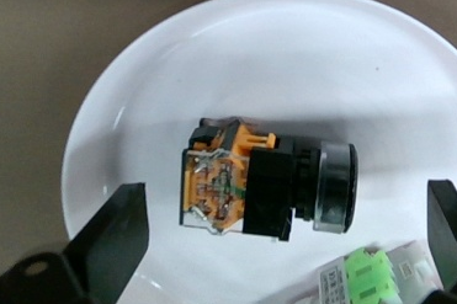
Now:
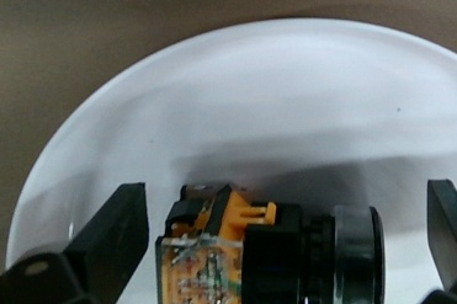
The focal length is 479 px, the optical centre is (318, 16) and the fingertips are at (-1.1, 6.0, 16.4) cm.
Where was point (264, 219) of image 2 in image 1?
[266, 144]
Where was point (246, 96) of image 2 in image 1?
[256, 49]
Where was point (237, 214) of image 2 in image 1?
[244, 140]
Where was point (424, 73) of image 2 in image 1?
[399, 40]
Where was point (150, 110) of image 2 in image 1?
[181, 56]
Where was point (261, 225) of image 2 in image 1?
[263, 148]
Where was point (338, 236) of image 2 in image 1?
[322, 162]
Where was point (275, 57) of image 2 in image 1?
[281, 19]
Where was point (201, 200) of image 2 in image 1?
[216, 128]
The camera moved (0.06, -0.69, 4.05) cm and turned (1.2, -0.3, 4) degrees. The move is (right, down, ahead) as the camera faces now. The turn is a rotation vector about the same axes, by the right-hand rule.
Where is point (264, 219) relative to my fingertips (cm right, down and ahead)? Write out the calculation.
In image 1: (266, 144)
Lens distortion: small
With the camera's turn undone = (266, 144) rotated by (-1.2, 0.3, -4) degrees = (278, 158)
Shift in y = 158 - 219 = -61 px
Pixels from centre = 158 - 16 = 142 px
Depth = (focal length * move down - pixels from centre * move ahead) / shift = (479 * (-0.69) - 142 * 4.05) / (-61) = (-330.51 - 575.1) / (-61) = -905.61 / (-61) = 14.8 cm
Right of the camera = (x - centre x) * depth / focal length = (264 - 318) * 14.8 / 479 = -1.7 cm
Down from the camera = (y - centre y) * depth / focal length = (219 - 16) * 14.8 / 479 = 6.3 cm
From the fingertips = (right, down, depth) - fingertips = (-1.7, 6.3, 14.8) - (-1.1, 6.0, 16.4) = (-0.6, 0.3, -1.6) cm
Is that point where the fingertips would close? yes
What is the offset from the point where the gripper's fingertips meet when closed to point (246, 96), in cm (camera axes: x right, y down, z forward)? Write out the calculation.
In image 1: (256, 49)
Lens distortion: small
With the camera's turn undone = (256, 49) rotated by (-1.2, 0.3, -4) degrees = (261, 63)
Shift in y = 63 - 96 = -33 px
Pixels from centre = 63 - 16 = 47 px
Depth = (focal length * move down - pixels from centre * move ahead) / shift = (479 * (-0.69) - 47 * 4.05) / (-33) = (-330.51 - 190.35) / (-33) = -520.86 / (-33) = 15.8 cm
Right of the camera = (x - centre x) * depth / focal length = (246 - 318) * 15.8 / 479 = -2.4 cm
Down from the camera = (y - centre y) * depth / focal length = (96 - 16) * 15.8 / 479 = 2.6 cm
From the fingertips = (right, down, depth) - fingertips = (-2.4, 2.6, 15.8) - (-1.1, 6.0, 16.4) = (-1.3, -3.4, -0.6) cm
Is that point where the fingertips would close? no
